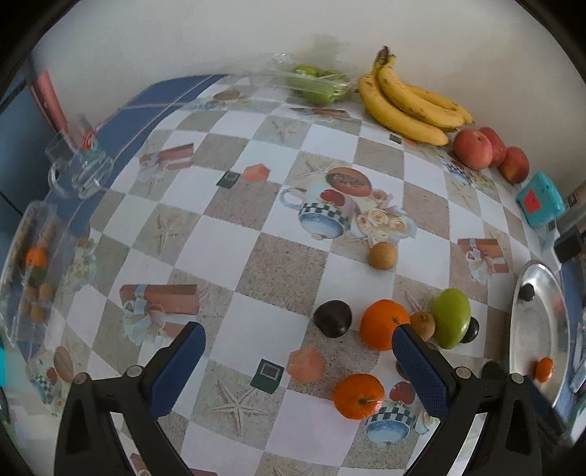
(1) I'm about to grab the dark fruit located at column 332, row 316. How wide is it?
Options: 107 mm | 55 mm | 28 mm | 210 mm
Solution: 28 mm
